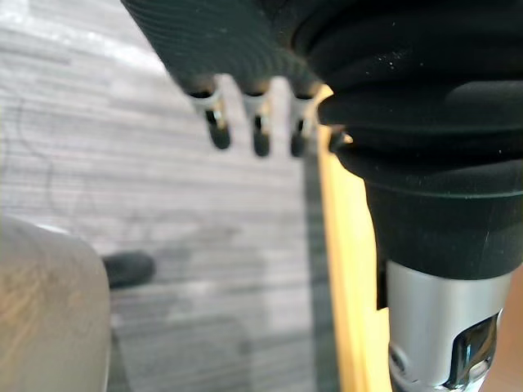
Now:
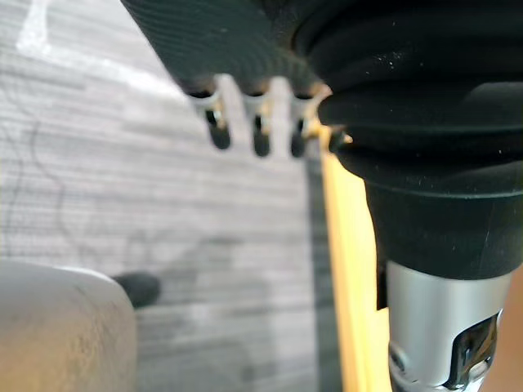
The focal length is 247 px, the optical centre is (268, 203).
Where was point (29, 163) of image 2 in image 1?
[15, 141]
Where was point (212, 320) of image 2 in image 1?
[207, 298]
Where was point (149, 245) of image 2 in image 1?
[143, 225]
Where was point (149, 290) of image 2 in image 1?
[144, 269]
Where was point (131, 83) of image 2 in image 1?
[117, 58]
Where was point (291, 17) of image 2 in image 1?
on the gripper
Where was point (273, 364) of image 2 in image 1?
[269, 338]
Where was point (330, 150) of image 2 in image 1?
on the gripper
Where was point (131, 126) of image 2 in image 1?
[119, 103]
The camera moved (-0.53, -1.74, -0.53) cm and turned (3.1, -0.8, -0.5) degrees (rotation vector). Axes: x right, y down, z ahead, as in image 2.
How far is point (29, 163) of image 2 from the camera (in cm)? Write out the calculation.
Match in image 1: (15, 141)
Lens distortion: small
Without the rotation = (15, 141) rotated by (-3.1, 0.8, 0.5) degrees = (25, 154)
Shift in y = 154 - 163 = -9 px, too small to triangulate
Estimated depth ≈ 47.4 cm
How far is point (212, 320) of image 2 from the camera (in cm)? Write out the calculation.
Match in image 1: (207, 298)
Lens distortion: small
Without the rotation = (207, 298) rotated by (-3.1, 0.8, 0.5) degrees = (208, 313)
Shift in y = 313 - 320 = -7 px, too small to triangulate
Estimated depth ≈ 51.9 cm
